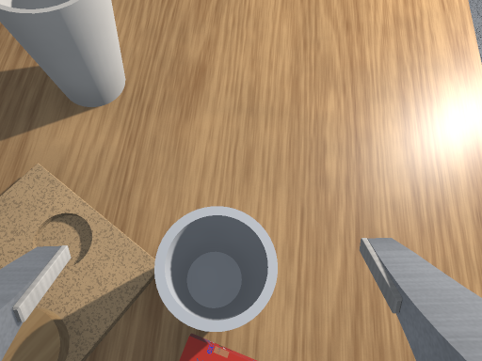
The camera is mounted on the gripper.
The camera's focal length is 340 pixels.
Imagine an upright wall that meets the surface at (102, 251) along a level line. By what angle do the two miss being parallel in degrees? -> 90°
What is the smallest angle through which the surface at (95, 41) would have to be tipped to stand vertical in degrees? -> 6°
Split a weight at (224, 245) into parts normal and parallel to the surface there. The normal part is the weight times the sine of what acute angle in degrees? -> 10°
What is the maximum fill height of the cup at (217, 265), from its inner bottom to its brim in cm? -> 7.6 cm
